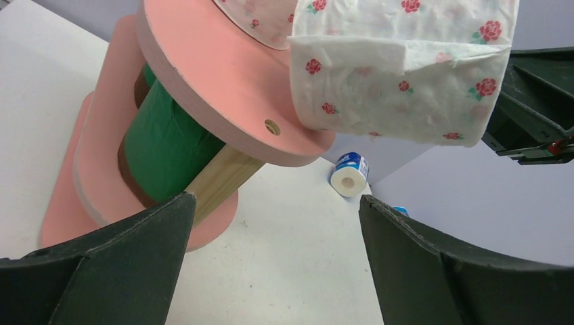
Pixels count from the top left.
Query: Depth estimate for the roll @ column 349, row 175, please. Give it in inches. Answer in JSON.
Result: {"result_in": 35.7}
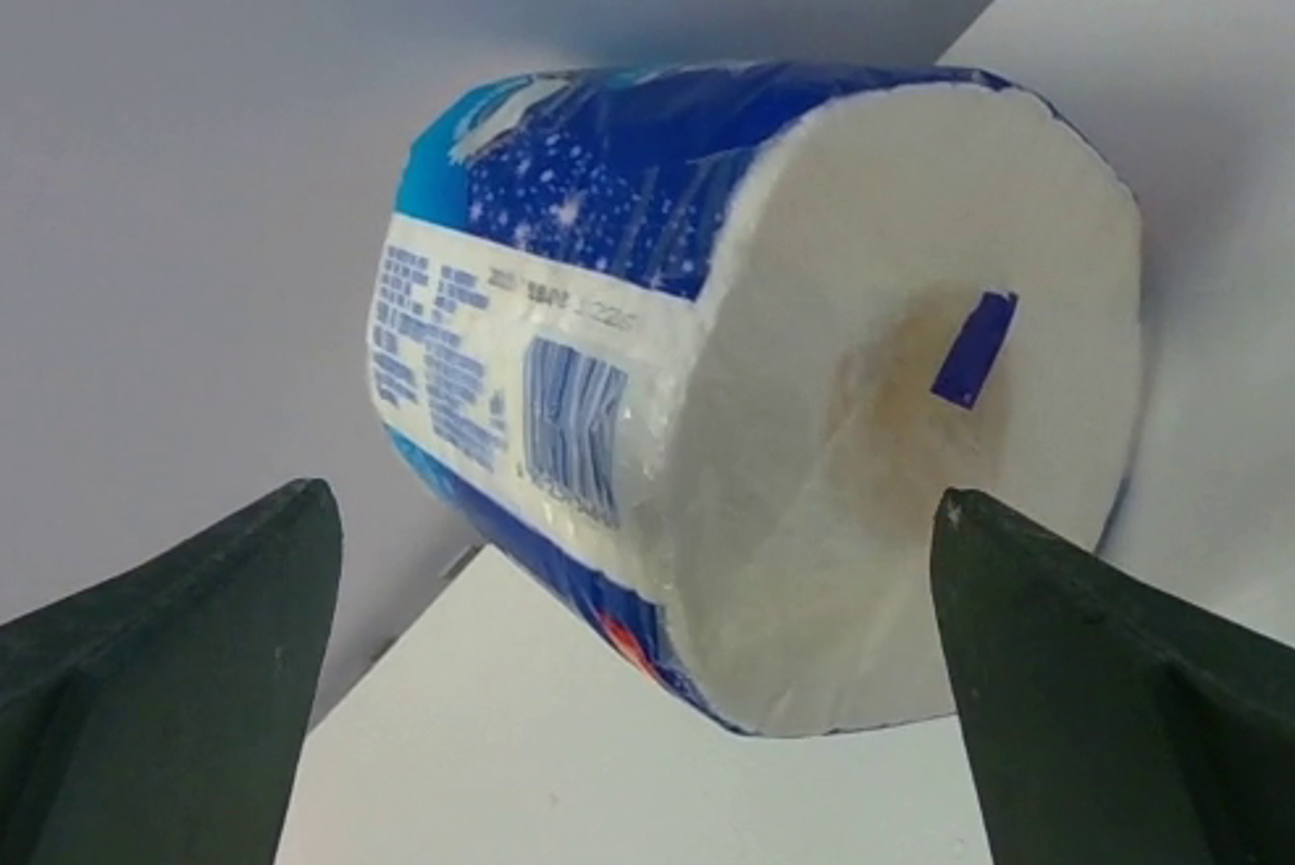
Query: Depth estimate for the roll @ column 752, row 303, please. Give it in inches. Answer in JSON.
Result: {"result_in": 5.6}
